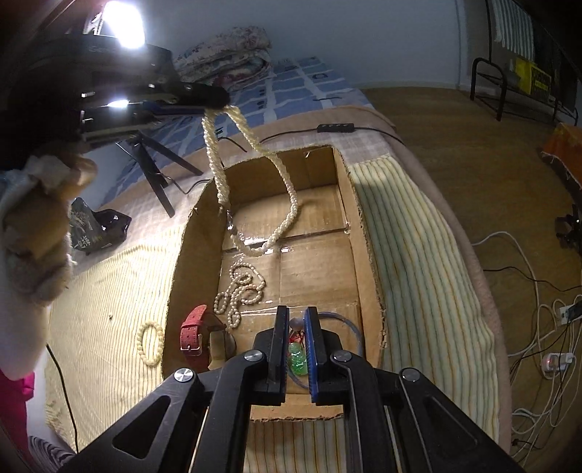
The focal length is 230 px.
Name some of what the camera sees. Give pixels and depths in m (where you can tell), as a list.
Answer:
- cardboard box (358, 233)
- green pendant (298, 359): 0.172 m
- striped bed cover (419, 255): 0.200 m
- thick pearl rope necklace (287, 204)

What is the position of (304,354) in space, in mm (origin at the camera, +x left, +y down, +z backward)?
(-11, 101, -173)

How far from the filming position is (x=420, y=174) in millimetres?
288

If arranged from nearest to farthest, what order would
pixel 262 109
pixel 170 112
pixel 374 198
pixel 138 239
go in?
pixel 170 112
pixel 374 198
pixel 138 239
pixel 262 109

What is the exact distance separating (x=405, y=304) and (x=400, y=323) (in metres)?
0.02

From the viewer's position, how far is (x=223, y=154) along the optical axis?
44.3 cm

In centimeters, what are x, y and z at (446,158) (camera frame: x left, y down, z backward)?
(-64.3, -33.9, -73.2)

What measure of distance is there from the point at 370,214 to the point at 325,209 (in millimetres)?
53

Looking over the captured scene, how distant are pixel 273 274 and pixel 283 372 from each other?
6.58 inches

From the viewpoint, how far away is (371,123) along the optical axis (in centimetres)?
37.5

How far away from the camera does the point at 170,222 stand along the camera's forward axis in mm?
360

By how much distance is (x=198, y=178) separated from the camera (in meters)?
0.42

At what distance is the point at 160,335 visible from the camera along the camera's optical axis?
22.9 cm

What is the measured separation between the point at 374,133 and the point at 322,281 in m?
0.29

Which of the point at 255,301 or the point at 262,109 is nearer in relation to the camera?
the point at 255,301

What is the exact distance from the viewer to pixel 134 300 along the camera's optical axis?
279 millimetres

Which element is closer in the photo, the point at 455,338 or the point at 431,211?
the point at 455,338

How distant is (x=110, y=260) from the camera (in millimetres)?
361
